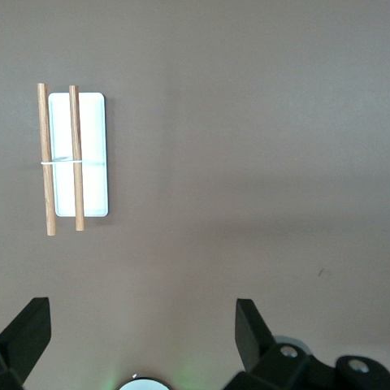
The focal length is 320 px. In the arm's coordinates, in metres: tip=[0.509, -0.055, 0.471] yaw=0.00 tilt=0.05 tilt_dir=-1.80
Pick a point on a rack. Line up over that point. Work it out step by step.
Rack: at (75, 159)
Where the gripper would land: (160, 196)
Error right in the picture ≈ -0.137 m
Error up in the picture ≈ 0.077 m
Picture right, in the arm's axes = (cos(yaw), sin(yaw)) = (cos(0.00), sin(0.00)) = (1.000, 0.000)
Picture up, in the arm's axes = (-sin(yaw), cos(yaw)) = (0.000, 1.000)
Move = error right * picture right + error up * picture up = -0.137 * (1.000, 0.000) + 0.077 * (0.000, 1.000) = (-0.137, 0.077) m
Goal = tip + move = (0.509, -0.055) + (-0.137, 0.077) = (0.372, 0.022) m
Length of the move = sqrt((-0.137)^2 + 0.077^2) = 0.157 m
Lined up already (within 0.02 m)? 0.157 >= 0.02, so no
